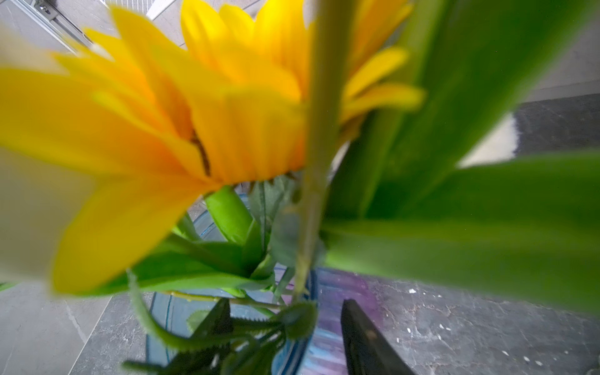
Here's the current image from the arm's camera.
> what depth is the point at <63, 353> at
That's 499 mm.
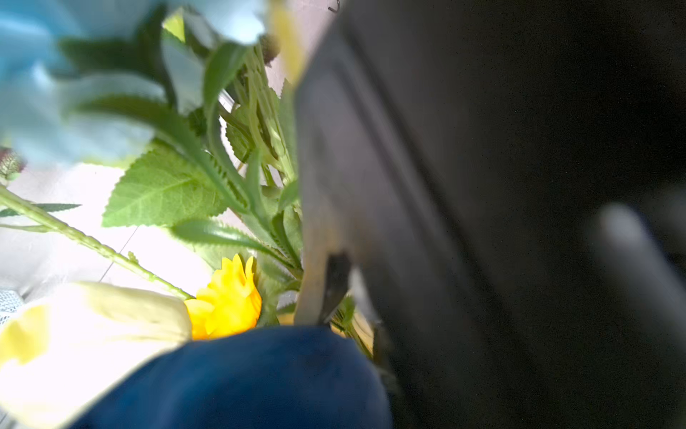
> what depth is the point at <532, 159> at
That's 26 mm.
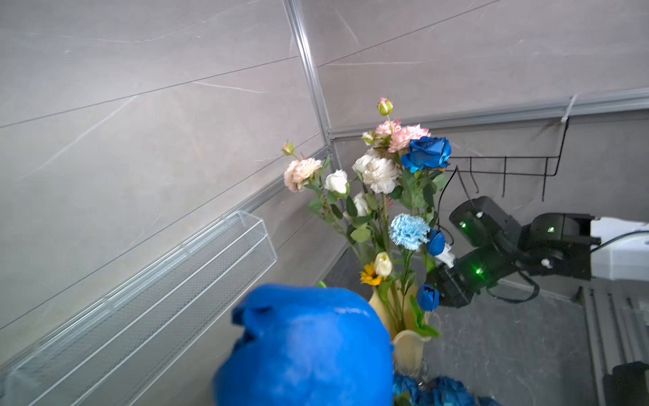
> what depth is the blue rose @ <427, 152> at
That's 364 mm.
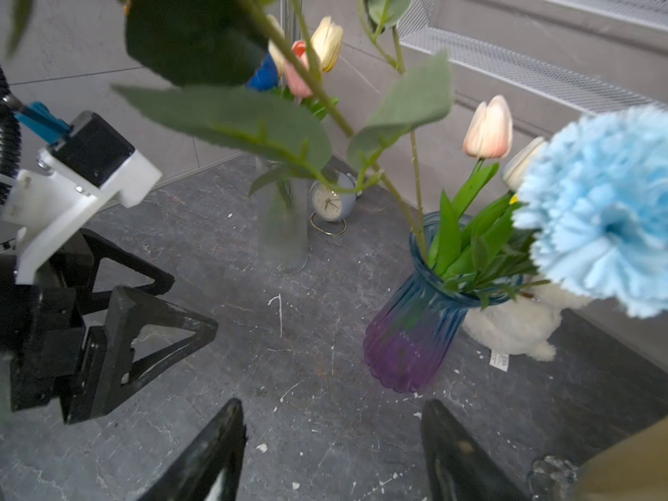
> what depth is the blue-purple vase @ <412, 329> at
That's 294 mm.
